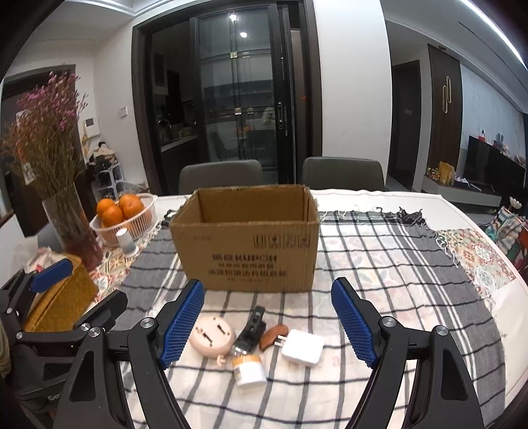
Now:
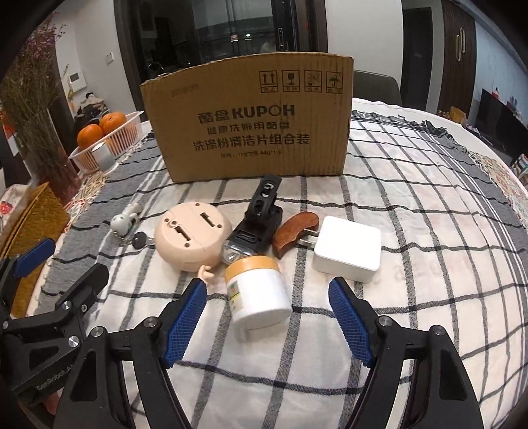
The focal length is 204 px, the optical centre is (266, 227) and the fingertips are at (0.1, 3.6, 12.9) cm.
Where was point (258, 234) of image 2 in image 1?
[250, 341]
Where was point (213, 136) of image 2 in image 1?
[222, 268]
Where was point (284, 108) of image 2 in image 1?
[269, 256]
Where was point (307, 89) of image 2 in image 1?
[285, 246]
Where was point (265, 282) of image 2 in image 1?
[253, 368]
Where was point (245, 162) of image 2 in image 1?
[243, 284]
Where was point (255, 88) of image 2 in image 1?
[250, 244]
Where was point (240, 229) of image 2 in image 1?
[240, 338]
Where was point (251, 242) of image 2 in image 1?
[246, 346]
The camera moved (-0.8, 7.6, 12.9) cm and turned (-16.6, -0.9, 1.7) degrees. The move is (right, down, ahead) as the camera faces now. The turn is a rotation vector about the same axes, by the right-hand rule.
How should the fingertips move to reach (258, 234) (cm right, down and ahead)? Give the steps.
In image 1: (250, 341)
Lens distortion: too large to triangulate
Depth ≈ 15.6 cm
Right of the camera = (x - centre x) × depth / focal length = (258 - 266) × 15.6 / 204 = -0.6 cm
Down from the camera = (y - centre y) × depth / focal length = (234 - 227) × 15.6 / 204 = 0.5 cm
Offset = (right, down, depth) - fingertips = (-0.6, 0.5, 15.6) - (0.1, 3.6, 12.9) = (-0.7, -3.1, 2.7) cm
Between the fingers? no
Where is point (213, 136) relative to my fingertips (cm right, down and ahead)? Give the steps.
In image 1: (222, 268)
Lens distortion: too large to triangulate
Depth ≈ 20.8 cm
Right of the camera ≈ -6.0 cm
Down from the camera ≈ -10.3 cm
Offset = (right, down, depth) - fingertips = (-6.0, -10.3, 20.8) - (0.1, 3.6, 12.9) = (-6.1, -13.9, 7.9) cm
Between the fingers? no
